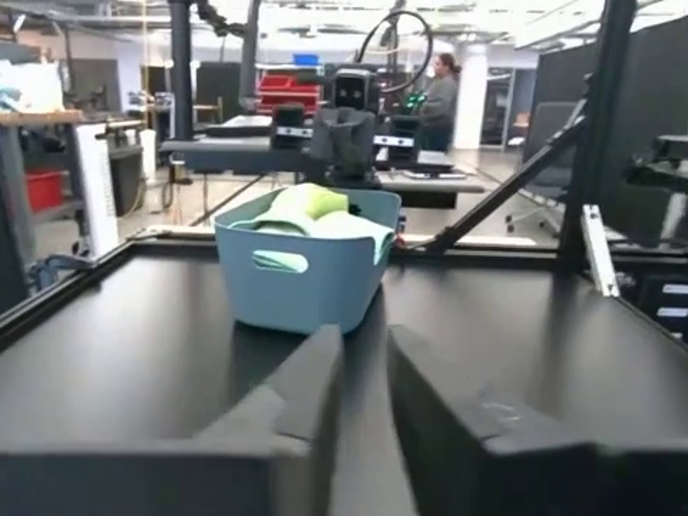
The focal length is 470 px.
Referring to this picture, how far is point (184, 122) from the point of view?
115.2cm

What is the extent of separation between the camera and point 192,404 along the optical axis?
1.264ft

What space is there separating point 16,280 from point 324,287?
1.72m

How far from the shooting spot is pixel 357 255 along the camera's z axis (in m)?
0.46

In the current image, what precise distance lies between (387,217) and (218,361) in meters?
0.36

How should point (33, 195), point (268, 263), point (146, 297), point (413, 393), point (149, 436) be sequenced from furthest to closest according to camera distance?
point (33, 195) > point (146, 297) > point (268, 263) > point (149, 436) > point (413, 393)

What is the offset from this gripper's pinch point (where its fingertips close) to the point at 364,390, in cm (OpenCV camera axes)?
(1.3, 9.8, 30.6)

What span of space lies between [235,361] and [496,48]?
445.4cm

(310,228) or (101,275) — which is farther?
(101,275)

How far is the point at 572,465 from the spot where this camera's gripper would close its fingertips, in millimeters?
70

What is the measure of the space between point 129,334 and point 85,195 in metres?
3.06

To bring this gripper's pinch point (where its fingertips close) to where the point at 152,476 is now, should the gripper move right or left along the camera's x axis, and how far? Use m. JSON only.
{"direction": "left", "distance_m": 0.019}

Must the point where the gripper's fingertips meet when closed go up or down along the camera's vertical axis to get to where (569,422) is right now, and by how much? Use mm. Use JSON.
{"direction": "down", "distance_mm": 114}

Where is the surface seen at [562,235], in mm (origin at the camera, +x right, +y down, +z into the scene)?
(348, -35, 756)

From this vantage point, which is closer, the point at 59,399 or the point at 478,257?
the point at 59,399

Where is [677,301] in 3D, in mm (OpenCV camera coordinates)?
(542, 72, 775)

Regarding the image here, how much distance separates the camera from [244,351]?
1.544 ft

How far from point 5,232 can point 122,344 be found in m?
1.53

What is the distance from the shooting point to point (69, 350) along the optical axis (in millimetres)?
461

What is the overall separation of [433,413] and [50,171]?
3640 millimetres

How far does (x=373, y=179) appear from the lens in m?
0.72

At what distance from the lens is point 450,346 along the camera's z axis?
1.639 ft

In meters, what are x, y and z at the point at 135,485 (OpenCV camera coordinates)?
(-0.016, 0.017, 0.034)

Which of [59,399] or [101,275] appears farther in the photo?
[101,275]

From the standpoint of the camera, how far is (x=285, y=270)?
1.548 feet

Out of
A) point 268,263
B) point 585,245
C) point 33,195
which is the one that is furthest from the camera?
point 33,195

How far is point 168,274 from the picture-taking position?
26.43 inches
